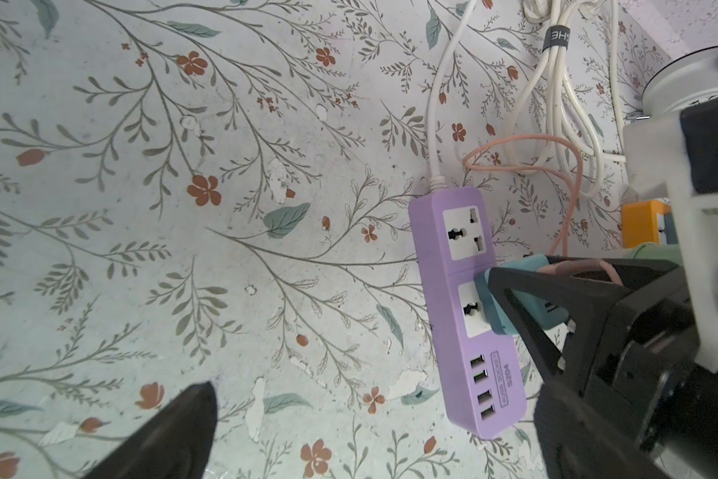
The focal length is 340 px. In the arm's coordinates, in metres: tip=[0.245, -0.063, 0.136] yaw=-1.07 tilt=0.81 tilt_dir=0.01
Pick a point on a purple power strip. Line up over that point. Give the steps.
Purple power strip: pixel (450, 221)
Spot straight below the gripper: (290, 342)
Error right in the picture ~ 0.096 m
Error up in the picture ~ 0.071 m
Picture right, in the arm's axes = (cos(yaw), sin(yaw)) = (cos(-1.07), sin(-1.07)) = (0.480, -0.877)
Picture up, in the arm's axes = (-sin(yaw), cos(yaw)) = (0.877, 0.480)
Move = error right * picture right + error up * picture up = 0.096 * (0.480, -0.877) + 0.071 * (0.877, 0.480) = (0.108, -0.050) m
Target = tip + move = (0.245, -0.063) + (0.108, -0.050) = (0.353, -0.113) m
Distance to move = sqrt(0.108**2 + (-0.050)**2) = 0.119 m
Lined up already (within 0.02 m)? 0.119 >= 0.02, so no
